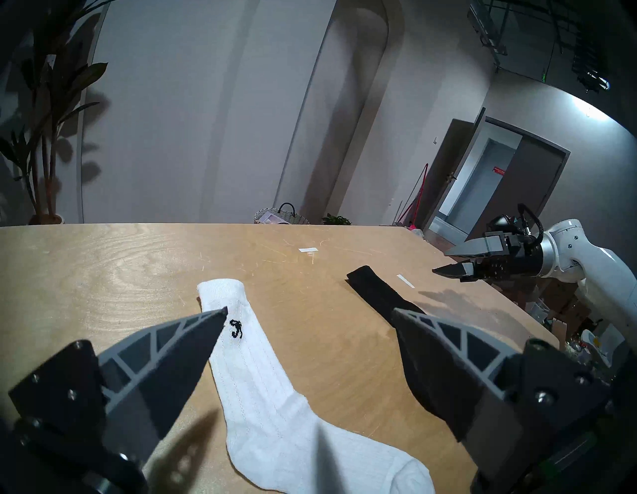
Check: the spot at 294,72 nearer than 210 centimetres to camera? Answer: Yes.
